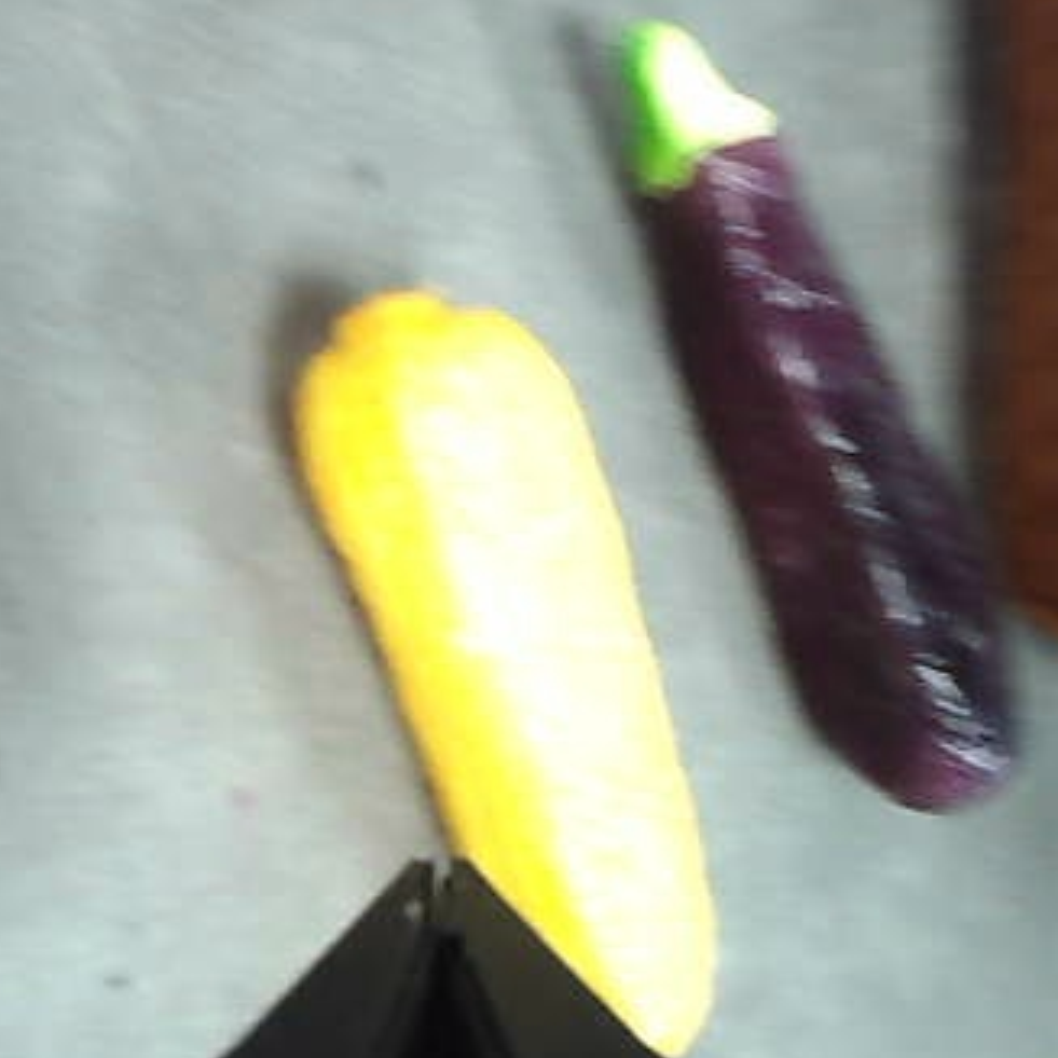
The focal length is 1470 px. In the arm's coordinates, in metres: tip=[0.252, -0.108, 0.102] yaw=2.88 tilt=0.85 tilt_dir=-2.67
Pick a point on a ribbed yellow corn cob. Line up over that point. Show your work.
Ribbed yellow corn cob: pixel (503, 655)
Spot straight below the gripper: (3, 901)
Offset right in the image: about 0.065 m
Offset up in the image: about 0.036 m
Image right, in the arm's axes = (cos(yaw), sin(yaw)) = (cos(2.88), sin(2.88)) = (-0.966, 0.259)
Image up, in the arm's axes = (-sin(yaw), cos(yaw)) = (-0.259, -0.966)
Move = offset right * image right + offset up * image up = 0.065 * (-0.966, 0.259) + 0.036 * (-0.259, -0.966) = (-0.072, -0.018) m
New position = tip + move = (0.252, -0.108) + (-0.072, -0.018) = (0.180, -0.126) m
Length of the move = sqrt((-0.072)^2 + (-0.018)^2) = 0.074 m
Lined up to begin with (within 0.02 m)? 0.074 >= 0.02, so no
